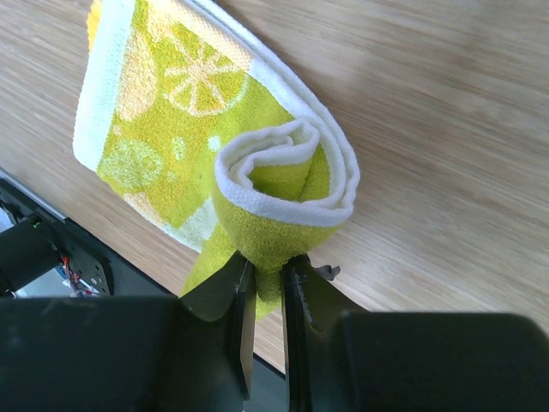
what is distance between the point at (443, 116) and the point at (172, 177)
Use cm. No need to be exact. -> 14cm
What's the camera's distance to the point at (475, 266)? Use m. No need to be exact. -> 0.13m
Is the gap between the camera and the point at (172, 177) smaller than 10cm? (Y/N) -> N
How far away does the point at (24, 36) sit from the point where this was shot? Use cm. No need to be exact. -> 23cm
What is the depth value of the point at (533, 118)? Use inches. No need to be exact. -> 4in
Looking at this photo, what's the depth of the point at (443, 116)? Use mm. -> 112mm
